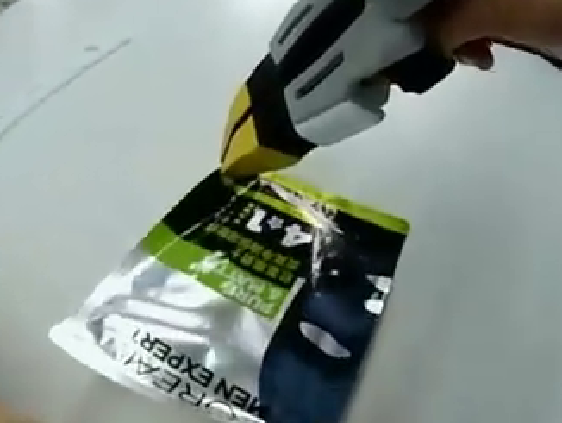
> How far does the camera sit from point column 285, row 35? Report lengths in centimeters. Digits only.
16.3
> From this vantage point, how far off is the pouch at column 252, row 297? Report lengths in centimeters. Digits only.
16.6
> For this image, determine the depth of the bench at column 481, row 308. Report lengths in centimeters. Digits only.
17.5
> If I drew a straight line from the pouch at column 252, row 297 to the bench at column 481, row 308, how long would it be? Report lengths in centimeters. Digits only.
12.5
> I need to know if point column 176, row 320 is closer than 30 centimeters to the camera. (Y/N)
Y.
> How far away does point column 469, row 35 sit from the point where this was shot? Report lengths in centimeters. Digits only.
10.1
